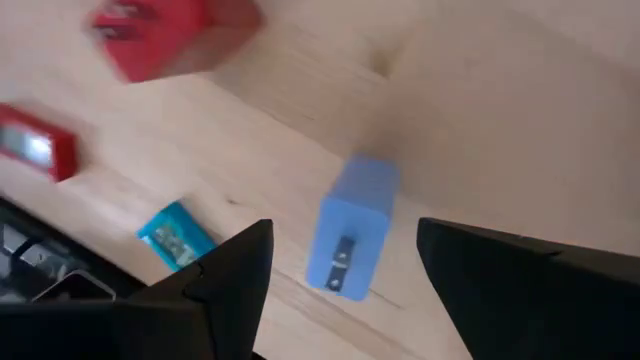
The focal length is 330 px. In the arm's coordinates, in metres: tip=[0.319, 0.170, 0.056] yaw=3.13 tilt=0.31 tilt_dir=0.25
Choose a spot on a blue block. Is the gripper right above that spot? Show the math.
Blue block: at (349, 240)
Where the gripper would land: (359, 212)
Error right in the picture ≈ -0.003 m
Error up in the picture ≈ -0.012 m
Picture right, in the arm's axes = (cos(yaw), sin(yaw)) = (cos(3.13), sin(3.13)) = (-1.000, 0.012)
Picture up, in the arm's axes = (-sin(yaw), cos(yaw)) = (-0.012, -1.000)
Move = error right × picture right + error up × picture up = -0.003 × (-1.000, 0.012) + (-0.012) × (-0.012, -1.000) = (0.003, 0.012) m
Target = tip + move = (0.319, 0.170) + (0.003, 0.012) = (0.322, 0.182) m
Length of the move = √(0.003² + 0.012²) = 0.012 m
Lined up (within 0.02 m)? 0.012 < 0.02, so yes
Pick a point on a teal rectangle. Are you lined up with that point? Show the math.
Teal rectangle: at (176, 235)
Where the gripper would land: (359, 212)
Error right in the picture ≈ -0.127 m
Error up in the picture ≈ -0.062 m
Picture right, in the arm's axes = (cos(yaw), sin(yaw)) = (cos(3.13), sin(3.13)) = (-1.000, 0.012)
Picture up, in the arm's axes = (-sin(yaw), cos(yaw)) = (-0.012, -1.000)
Move = error right × picture right + error up × picture up = -0.127 × (-1.000, 0.012) + (-0.062) × (-0.012, -1.000) = (0.128, 0.060) m
Target = tip + move = (0.319, 0.170) + (0.128, 0.060) = (0.447, 0.230) m
Length of the move = √(0.128² + 0.060²) = 0.141 m
Lined up (within 0.02 m)? 0.141 ≥ 0.02, so no
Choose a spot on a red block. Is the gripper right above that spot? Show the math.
Red block: at (164, 36)
Where the gripper would land: (359, 212)
Error right in the picture ≈ -0.074 m
Error up in the picture ≈ 0.060 m
Picture right, in the arm's axes = (cos(yaw), sin(yaw)) = (cos(3.13), sin(3.13)) = (-1.000, 0.012)
Picture up, in the arm's axes = (-sin(yaw), cos(yaw)) = (-0.012, -1.000)
Move = error right × picture right + error up × picture up = -0.074 × (-1.000, 0.012) + 0.060 × (-0.012, -1.000) = (0.073, -0.061) m
Target = tip + move = (0.319, 0.170) + (0.073, -0.061) = (0.392, 0.109) m
Length of the move = √(0.073² + (-0.061)²) = 0.095 m
Lined up (within 0.02 m)? 0.095 ≥ 0.02, so no
